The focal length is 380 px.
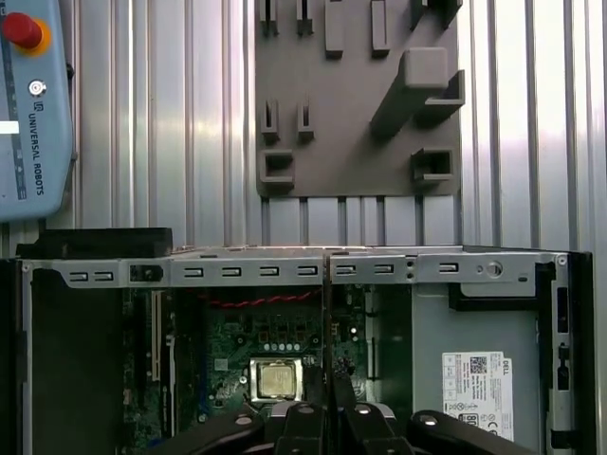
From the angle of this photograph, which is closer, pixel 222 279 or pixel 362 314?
pixel 222 279

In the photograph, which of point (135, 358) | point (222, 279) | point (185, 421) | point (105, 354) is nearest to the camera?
point (222, 279)

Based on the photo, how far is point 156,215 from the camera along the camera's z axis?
0.39m

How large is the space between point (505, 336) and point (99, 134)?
41.1 centimetres

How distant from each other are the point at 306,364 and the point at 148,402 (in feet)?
0.54

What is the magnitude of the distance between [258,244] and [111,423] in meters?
0.22

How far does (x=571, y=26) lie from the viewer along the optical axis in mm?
385

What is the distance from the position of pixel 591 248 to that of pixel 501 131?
0.15 meters

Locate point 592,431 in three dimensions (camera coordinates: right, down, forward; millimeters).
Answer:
(165, 114, 212)

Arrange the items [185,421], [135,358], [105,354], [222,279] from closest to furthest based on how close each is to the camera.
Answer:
[222,279], [185,421], [105,354], [135,358]

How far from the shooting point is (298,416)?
0.353 feet

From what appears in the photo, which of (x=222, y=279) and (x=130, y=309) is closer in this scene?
(x=222, y=279)

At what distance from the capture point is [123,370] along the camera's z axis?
0.37m

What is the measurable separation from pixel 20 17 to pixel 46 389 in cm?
32.5

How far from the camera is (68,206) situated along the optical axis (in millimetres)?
391

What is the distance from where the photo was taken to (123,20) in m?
0.39

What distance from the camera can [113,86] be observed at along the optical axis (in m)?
0.39

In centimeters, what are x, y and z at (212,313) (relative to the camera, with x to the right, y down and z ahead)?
(-9.0, 8.1, 37.3)

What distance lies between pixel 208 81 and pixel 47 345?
11.06 inches

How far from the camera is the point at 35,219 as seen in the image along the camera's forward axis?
363mm

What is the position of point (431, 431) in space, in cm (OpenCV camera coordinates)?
(3.5, 5.6, 10.4)

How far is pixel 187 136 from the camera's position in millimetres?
389

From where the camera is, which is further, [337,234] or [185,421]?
[337,234]
